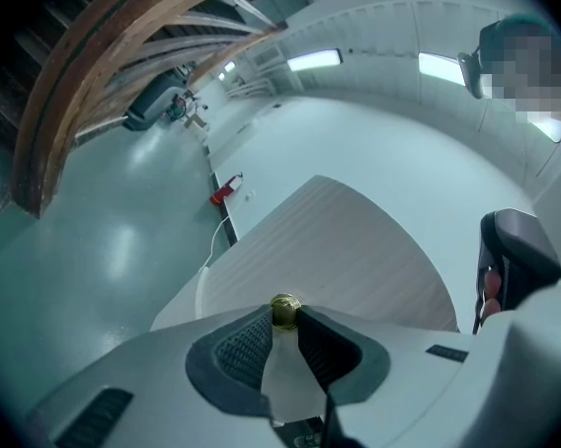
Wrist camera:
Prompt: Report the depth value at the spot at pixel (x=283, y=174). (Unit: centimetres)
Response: 145.4 centimetres

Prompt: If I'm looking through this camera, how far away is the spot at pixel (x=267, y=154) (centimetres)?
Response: 180.2 centimetres

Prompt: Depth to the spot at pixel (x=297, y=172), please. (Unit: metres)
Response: 1.376 metres

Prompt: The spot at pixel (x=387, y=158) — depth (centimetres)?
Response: 99.2 centimetres

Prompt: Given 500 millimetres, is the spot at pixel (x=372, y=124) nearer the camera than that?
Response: no

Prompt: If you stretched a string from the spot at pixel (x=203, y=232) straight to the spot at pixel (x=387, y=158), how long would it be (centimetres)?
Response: 160.1 centimetres

